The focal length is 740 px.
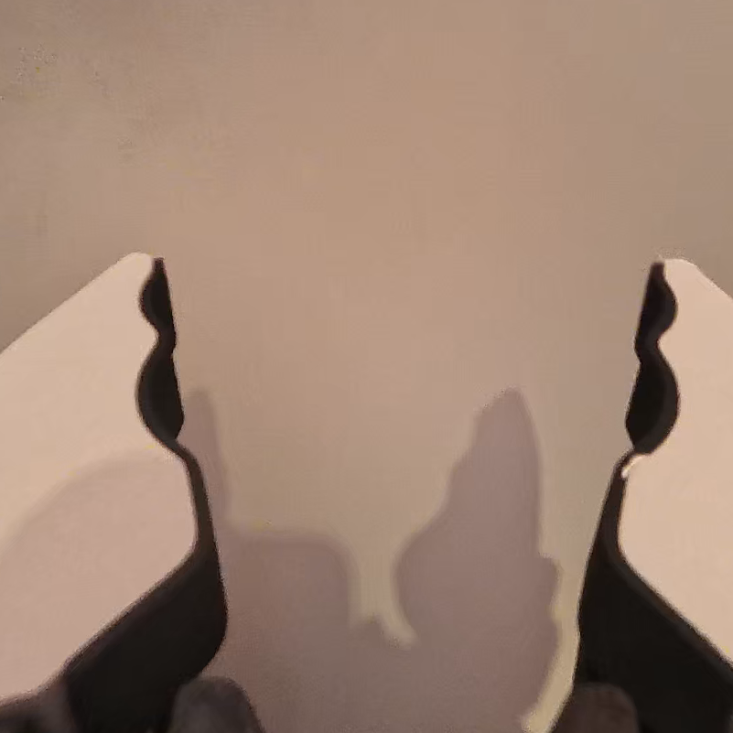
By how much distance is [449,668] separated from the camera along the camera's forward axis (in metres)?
0.209

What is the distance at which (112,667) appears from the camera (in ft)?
0.221

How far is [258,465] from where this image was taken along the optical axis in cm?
23.6

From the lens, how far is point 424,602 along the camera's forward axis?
8.52 inches

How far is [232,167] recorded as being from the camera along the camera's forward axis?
0.922ft

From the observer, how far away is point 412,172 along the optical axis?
0.273m

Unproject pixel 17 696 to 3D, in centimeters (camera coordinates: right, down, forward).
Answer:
(-2.8, 2.6, 6.4)

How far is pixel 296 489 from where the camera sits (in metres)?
0.232

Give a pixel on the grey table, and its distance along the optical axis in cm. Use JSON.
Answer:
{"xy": [388, 0], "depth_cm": 30.8}

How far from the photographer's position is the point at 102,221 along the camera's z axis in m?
0.277
